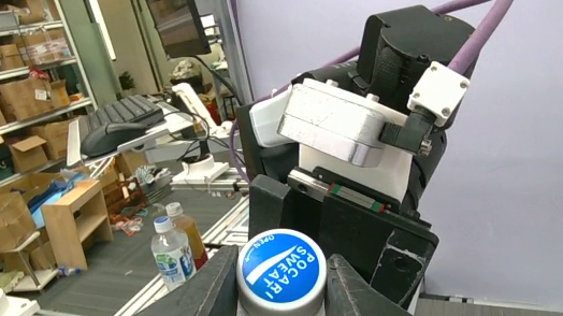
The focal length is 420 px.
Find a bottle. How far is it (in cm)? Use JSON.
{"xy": [172, 250], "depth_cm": 76.1}
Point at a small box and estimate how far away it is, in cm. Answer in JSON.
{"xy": [28, 154], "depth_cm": 322.2}
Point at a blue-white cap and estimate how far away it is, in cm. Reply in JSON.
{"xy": [282, 263], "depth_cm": 13.0}
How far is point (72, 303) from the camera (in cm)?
233.3
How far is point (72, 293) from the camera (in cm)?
242.7
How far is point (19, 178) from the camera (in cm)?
310.3
